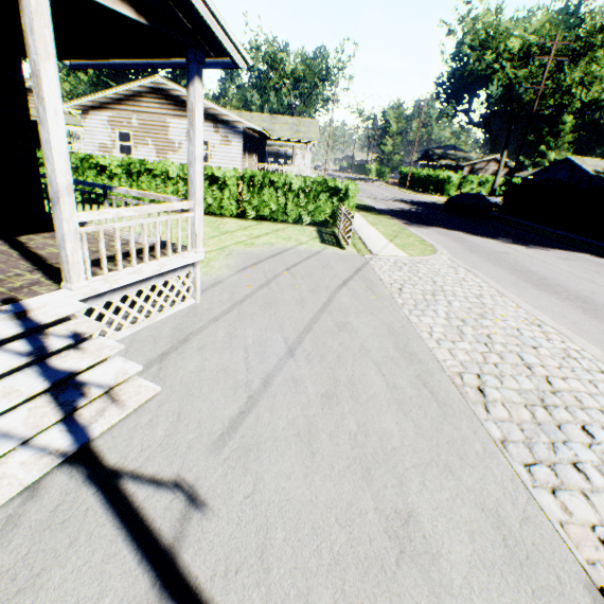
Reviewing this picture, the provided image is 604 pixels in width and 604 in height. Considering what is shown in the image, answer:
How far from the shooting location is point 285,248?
12.0 metres

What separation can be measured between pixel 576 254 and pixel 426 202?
19.0m

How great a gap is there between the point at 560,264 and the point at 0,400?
57.3 ft

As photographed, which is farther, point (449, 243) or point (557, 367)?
point (449, 243)

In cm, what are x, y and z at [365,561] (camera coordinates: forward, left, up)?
(291, -52, -214)

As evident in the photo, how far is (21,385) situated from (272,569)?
3.03 m

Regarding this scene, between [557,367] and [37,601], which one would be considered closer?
[37,601]

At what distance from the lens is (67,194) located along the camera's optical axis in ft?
13.3

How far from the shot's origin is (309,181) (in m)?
15.1

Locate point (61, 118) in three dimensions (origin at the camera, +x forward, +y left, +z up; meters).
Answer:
(3.77, 2.80, 2.15)

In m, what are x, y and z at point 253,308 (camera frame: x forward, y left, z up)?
(7.11, 1.03, -0.13)

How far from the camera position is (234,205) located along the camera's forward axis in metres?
15.6

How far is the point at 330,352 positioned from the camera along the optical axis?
5870mm

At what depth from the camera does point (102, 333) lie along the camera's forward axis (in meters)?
5.58

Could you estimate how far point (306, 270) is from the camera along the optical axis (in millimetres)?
9876

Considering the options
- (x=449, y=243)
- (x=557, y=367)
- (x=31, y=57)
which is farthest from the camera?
(x=449, y=243)

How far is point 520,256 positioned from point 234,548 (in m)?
15.9

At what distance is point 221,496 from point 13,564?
1590mm

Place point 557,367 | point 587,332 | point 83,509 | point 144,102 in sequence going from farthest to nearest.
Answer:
point 144,102 > point 587,332 > point 557,367 > point 83,509

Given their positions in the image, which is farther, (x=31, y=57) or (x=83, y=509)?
(x=31, y=57)

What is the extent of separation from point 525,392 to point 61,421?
245 inches

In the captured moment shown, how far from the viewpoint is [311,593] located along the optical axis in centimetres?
265

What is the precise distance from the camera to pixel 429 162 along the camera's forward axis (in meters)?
67.3
